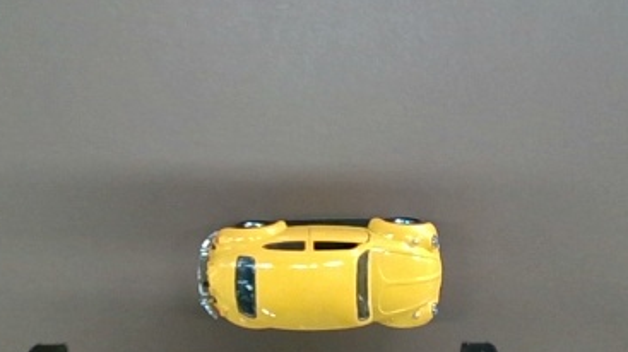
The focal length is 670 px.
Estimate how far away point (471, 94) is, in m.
0.31
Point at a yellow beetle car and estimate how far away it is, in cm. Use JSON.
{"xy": [324, 274], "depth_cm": 27.8}
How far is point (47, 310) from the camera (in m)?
0.32
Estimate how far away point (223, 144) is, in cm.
31.1
